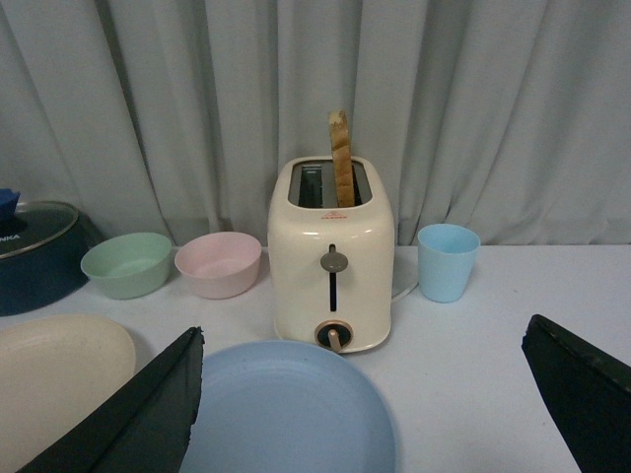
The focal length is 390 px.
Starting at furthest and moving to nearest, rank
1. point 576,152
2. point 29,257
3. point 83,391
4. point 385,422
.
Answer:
point 576,152 > point 29,257 > point 83,391 > point 385,422

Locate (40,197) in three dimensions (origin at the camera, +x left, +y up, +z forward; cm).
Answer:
(41.6, 6.6, 58.8)

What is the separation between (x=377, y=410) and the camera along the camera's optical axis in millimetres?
348

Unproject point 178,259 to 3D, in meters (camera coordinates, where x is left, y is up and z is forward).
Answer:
(0.188, -0.025, 0.540)

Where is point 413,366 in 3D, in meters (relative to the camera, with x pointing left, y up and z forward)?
(-0.105, -0.134, 0.421)

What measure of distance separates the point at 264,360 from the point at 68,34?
0.433 meters

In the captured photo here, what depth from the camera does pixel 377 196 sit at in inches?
16.26

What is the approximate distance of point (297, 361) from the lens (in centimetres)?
40.8

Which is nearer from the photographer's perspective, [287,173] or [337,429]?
[337,429]

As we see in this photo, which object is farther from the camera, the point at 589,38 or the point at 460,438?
the point at 589,38

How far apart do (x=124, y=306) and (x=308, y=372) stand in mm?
275

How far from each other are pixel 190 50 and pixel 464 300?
461mm

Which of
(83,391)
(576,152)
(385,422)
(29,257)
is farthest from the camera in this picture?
(576,152)

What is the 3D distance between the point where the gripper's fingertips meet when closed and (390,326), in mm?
354

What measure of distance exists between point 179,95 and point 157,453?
0.472 meters

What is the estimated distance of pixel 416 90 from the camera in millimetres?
490

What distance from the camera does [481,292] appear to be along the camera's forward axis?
1.737ft

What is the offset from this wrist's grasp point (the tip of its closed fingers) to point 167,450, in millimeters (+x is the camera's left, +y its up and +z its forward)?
(40, -23, -17)

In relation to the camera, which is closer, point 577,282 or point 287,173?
point 287,173

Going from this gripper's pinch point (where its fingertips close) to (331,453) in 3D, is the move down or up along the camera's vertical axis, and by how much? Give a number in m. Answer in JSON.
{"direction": "down", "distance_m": 0.158}

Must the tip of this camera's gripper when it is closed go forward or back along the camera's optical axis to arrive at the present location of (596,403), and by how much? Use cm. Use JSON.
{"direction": "back", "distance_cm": 2.7}

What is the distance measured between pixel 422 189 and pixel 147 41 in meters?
0.405

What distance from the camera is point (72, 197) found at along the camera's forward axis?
58.5cm

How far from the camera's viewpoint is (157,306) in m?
0.518

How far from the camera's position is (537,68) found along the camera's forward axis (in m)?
0.465

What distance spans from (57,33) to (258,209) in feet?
1.034

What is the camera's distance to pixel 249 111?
0.493 metres
